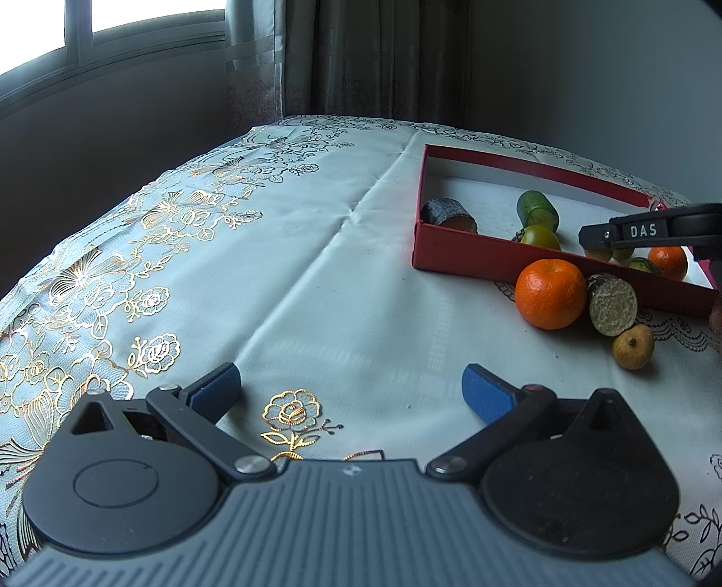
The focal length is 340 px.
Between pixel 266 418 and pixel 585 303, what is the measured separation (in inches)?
7.15

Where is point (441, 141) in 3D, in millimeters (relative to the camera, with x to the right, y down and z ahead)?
(138, -224, 474)

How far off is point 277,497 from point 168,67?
2.811ft

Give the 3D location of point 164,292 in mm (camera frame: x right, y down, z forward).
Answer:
(-126, 4, 200)

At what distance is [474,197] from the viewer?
0.309 m

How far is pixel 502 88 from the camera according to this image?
3.367ft

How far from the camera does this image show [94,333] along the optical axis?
0.547ft

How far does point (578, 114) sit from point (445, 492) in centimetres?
130.4

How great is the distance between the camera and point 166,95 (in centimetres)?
60.0

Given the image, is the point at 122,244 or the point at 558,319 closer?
the point at 558,319

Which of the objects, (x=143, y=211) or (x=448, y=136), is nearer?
(x=143, y=211)

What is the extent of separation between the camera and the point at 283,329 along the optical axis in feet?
0.584

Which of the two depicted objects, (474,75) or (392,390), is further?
(474,75)

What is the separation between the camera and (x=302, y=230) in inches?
10.30

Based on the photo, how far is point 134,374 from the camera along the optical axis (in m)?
0.147

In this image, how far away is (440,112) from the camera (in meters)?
1.111

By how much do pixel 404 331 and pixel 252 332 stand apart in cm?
8.2

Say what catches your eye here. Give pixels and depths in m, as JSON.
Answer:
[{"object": "white floral tablecloth", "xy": [316, 271], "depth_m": 0.219}]
